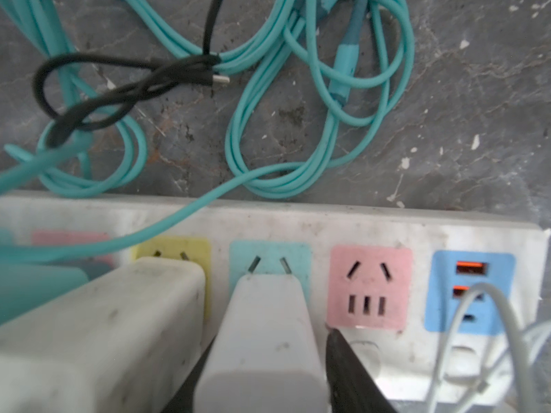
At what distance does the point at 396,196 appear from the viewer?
0.121 m

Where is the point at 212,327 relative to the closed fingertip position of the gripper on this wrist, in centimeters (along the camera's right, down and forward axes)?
(-2.8, -0.2, 0.6)

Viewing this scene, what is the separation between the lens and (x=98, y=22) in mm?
118

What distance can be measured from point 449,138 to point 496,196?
3.9cm

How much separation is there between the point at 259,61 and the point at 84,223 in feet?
0.342

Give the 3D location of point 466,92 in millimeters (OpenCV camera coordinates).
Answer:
(96, -54, 114)

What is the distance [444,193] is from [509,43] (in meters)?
0.073

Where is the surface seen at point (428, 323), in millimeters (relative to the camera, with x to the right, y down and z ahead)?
(66, 47, 97)

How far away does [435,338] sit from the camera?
0.321ft

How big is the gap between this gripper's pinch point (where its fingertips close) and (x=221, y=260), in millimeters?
38

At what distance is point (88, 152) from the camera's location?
12.5 cm

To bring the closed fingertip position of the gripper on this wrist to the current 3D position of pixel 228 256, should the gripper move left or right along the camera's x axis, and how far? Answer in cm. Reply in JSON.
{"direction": "left", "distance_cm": 2.1}

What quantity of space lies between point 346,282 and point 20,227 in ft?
0.454

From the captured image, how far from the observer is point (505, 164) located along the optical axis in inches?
4.60

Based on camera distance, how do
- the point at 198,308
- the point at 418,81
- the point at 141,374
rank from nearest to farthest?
1. the point at 141,374
2. the point at 198,308
3. the point at 418,81

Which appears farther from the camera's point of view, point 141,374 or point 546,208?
point 546,208

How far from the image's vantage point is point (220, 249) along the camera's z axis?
0.097 m

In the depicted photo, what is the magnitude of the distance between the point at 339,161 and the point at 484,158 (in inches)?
3.00

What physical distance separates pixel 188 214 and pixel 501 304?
5.16 inches

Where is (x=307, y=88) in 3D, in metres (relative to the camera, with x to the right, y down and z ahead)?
(0.016, -0.056, 0.117)

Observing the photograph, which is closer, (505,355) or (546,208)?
(505,355)

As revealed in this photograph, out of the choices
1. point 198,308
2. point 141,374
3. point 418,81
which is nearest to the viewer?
point 141,374

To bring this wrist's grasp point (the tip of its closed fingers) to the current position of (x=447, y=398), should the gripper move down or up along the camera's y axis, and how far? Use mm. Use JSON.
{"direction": "down", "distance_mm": 29}

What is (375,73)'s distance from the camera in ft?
0.376

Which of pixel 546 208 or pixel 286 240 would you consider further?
pixel 546 208

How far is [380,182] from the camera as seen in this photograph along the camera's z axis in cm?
12.1

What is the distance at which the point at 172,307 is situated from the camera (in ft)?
0.229
